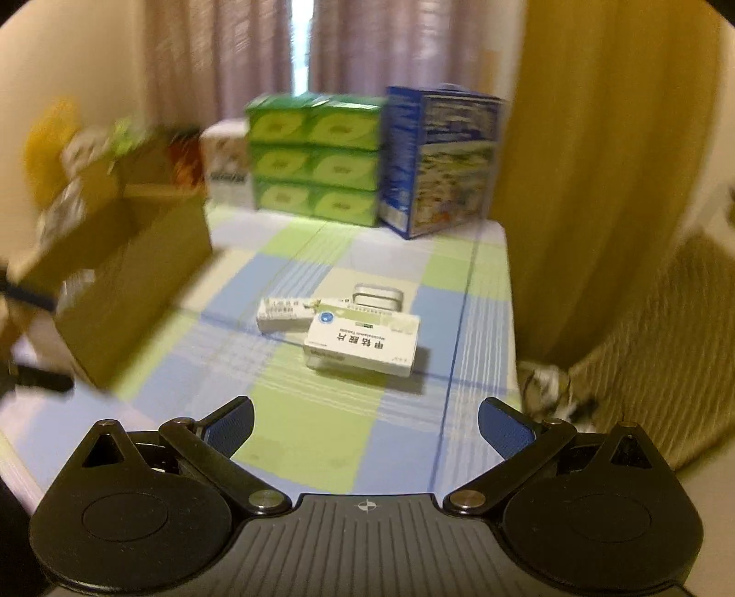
- Would you say the spot at pixel (523, 207) sits under 0.5m away from the camera? Reply YES or NO.
- NO
- Work out how far the spot at pixel (257, 95) is from the camera's viewpoint. Give it in m.
- about 1.369m
- Which is the more faraway one, the spot at pixel (167, 216) or the spot at pixel (637, 329)?
- the spot at pixel (637, 329)
- Which sits further from the lens, the spot at pixel (243, 502) or the spot at pixel (511, 352)?
- the spot at pixel (511, 352)
- distance the spot at pixel (257, 95) and the spot at pixel (637, 329)
Give it in m.
- about 1.789m
- What's the depth of the spot at pixel (554, 468) in this frame? Give it in m.
- about 0.069m
